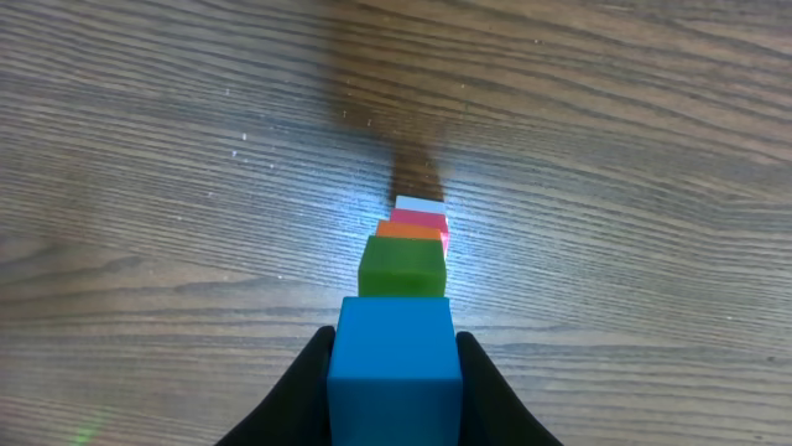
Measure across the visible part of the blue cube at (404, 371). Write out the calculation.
Physical span ≈ 2.5 cm
Opposite edges: (329, 371), (459, 371)
Apparent span = 459 - 329 = 130 px
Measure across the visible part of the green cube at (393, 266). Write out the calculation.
Physical span ≈ 2.7 cm
Opposite edges: (360, 266), (444, 266)
Apparent span = 444 - 360 = 84 px
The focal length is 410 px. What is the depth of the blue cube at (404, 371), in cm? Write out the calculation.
Depth = focal length × physical span / apparent span = 410 × 2.5 / 130 = 7.9 cm
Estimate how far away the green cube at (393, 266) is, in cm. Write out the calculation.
Depth = focal length × physical span / apparent span = 410 × 2.7 / 84 = 13.2 cm
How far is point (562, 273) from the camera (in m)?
0.226
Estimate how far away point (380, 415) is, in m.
0.066
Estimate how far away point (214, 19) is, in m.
0.192
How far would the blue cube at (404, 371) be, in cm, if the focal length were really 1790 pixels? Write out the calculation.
Depth = focal length × physical span / apparent span = 1790 × 2.5 / 130 = 34.4 cm
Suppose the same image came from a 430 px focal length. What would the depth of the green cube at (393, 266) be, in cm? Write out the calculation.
Depth = focal length × physical span / apparent span = 430 × 2.7 / 84 = 13.8 cm
